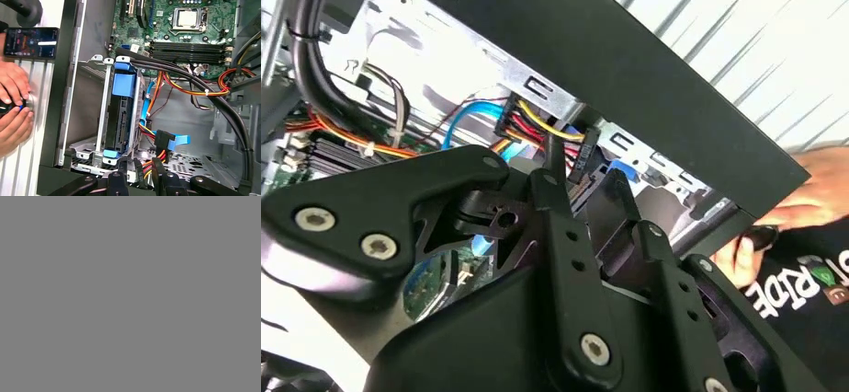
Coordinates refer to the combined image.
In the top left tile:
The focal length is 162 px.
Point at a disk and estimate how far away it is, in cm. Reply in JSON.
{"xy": [121, 118], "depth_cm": 19.9}
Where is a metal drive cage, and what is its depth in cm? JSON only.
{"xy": [104, 123], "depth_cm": 20.2}
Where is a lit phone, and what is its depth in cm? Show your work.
Pixel: (30, 41)
Edges: (31, 28), (31, 58)
Size in pixels = 58 − 28 = 30 px
Physical size ≈ 8.0 cm
Distance = focal length × physical size / size in pixels = 162 × 8.0 / 30 = 43.2 cm
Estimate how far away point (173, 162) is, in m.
0.264
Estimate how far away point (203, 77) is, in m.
0.311
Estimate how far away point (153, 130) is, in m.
0.341
